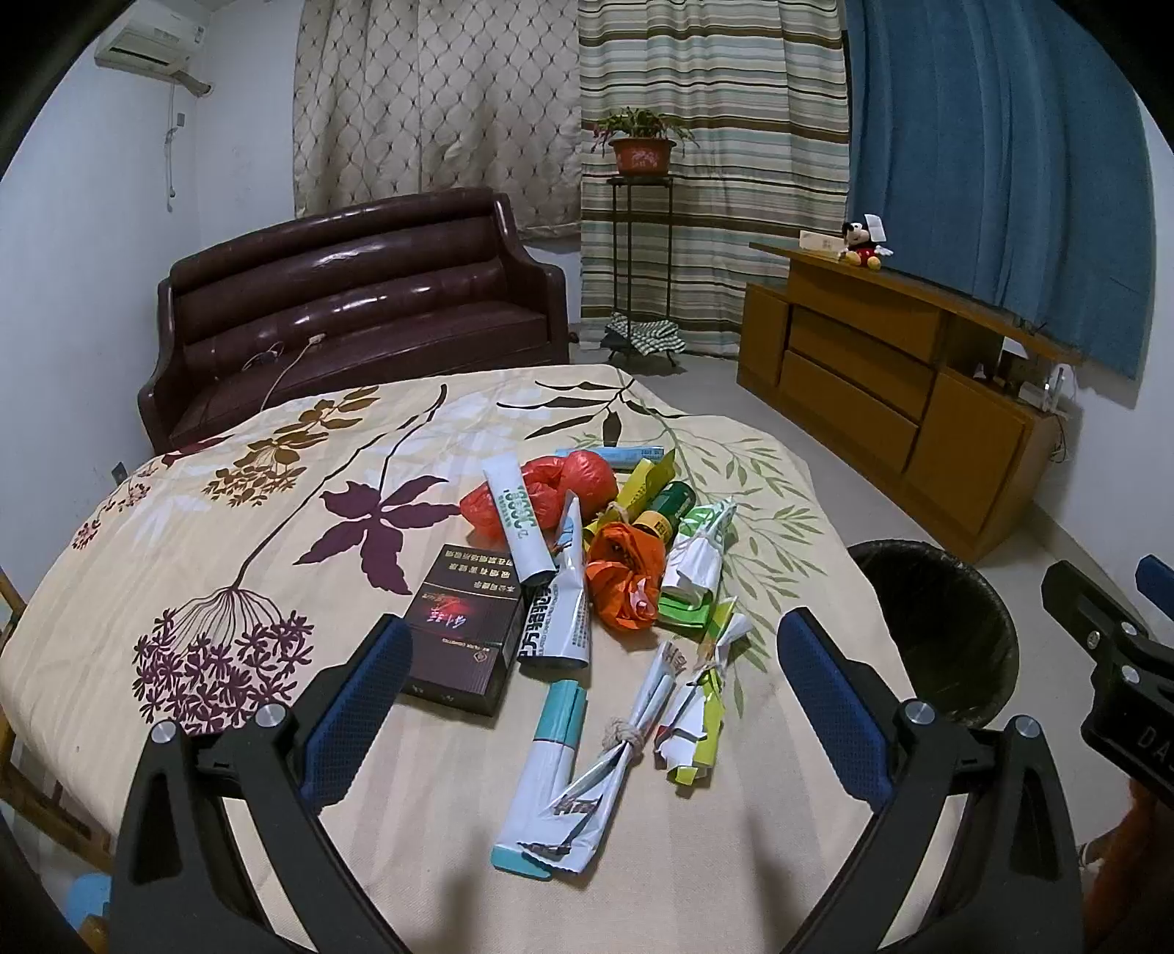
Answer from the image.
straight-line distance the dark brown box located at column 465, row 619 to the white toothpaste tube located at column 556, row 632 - 4.5 centimetres.
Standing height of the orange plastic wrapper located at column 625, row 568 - 3.7 centimetres.
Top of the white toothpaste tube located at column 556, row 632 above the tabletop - 3.1 centimetres.
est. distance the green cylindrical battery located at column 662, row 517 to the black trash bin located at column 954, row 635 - 40.6 centimetres.
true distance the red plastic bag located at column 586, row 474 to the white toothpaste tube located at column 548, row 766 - 17.4 centimetres.
